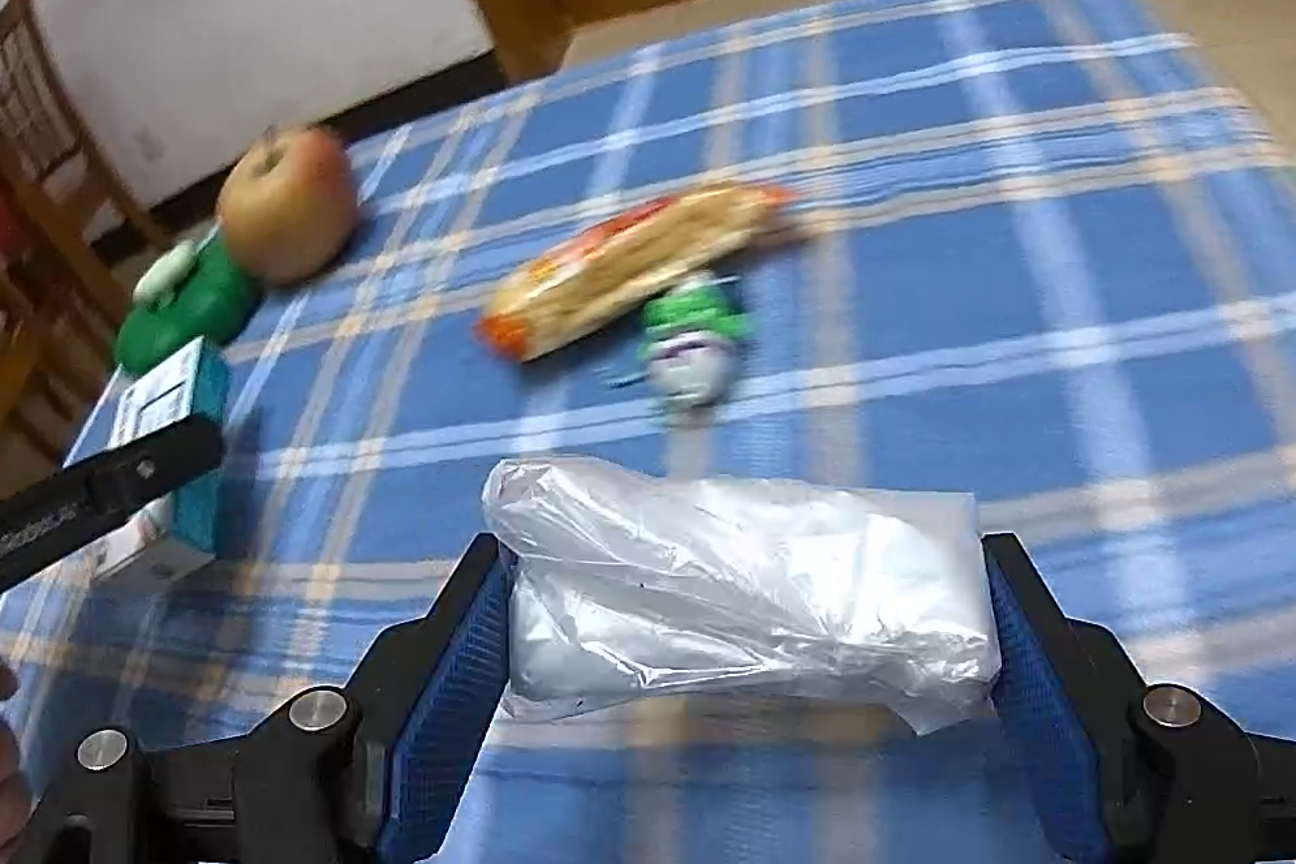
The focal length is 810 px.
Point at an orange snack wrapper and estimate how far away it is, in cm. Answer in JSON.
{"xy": [623, 261], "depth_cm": 22.8}
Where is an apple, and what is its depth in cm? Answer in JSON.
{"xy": [289, 202], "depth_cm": 30.1}
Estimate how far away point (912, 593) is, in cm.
9.7
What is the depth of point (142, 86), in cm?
163.3
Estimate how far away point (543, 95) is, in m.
0.39
